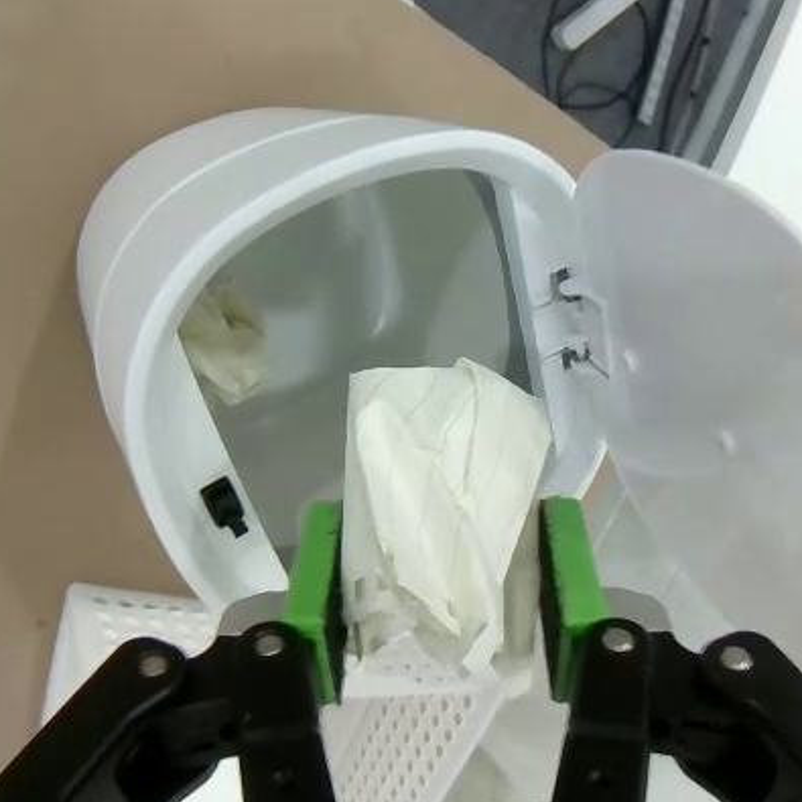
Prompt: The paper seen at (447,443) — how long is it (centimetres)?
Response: Based on the photo, the length of the paper seen at (447,443) is estimated at 5.3 centimetres.

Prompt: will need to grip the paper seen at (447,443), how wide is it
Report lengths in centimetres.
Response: Width-wise, the paper seen at (447,443) comes in at 3.3 centimetres.

